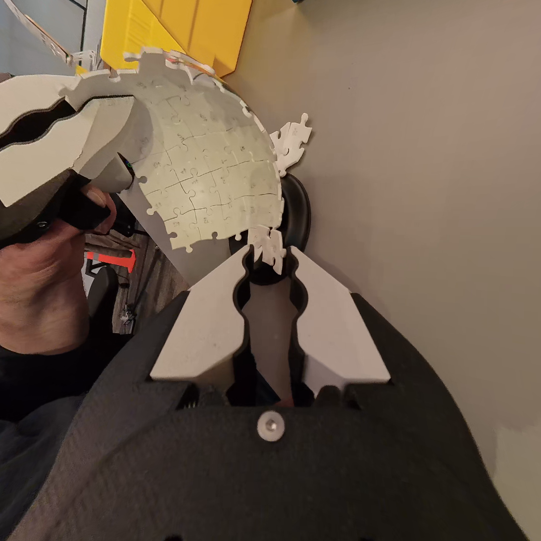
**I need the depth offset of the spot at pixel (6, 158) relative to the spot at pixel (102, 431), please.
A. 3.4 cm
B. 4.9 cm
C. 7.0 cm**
C

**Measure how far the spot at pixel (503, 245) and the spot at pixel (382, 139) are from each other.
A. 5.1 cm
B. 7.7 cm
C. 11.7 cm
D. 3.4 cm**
B

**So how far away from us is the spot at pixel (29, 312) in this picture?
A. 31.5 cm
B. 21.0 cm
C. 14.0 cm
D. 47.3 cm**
B

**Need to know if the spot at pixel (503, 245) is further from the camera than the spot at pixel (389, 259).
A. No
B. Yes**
A

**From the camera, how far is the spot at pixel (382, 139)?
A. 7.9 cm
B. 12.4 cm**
B

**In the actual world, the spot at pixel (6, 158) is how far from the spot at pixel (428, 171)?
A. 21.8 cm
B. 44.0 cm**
A

